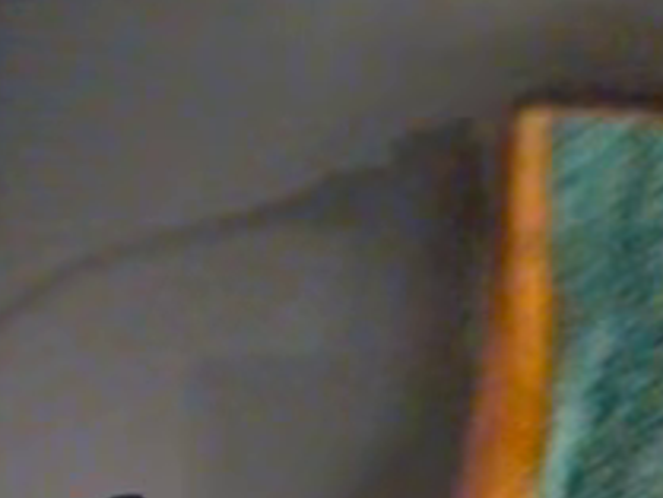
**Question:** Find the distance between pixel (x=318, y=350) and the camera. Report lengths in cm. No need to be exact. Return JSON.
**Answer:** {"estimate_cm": 16}

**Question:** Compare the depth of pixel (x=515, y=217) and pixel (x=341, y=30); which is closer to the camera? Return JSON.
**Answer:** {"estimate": "pixel (x=515, y=217)"}

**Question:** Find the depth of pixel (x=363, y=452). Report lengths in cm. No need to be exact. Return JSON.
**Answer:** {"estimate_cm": 16}

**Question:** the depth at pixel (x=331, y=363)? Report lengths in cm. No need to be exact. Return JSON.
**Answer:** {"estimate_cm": 16}

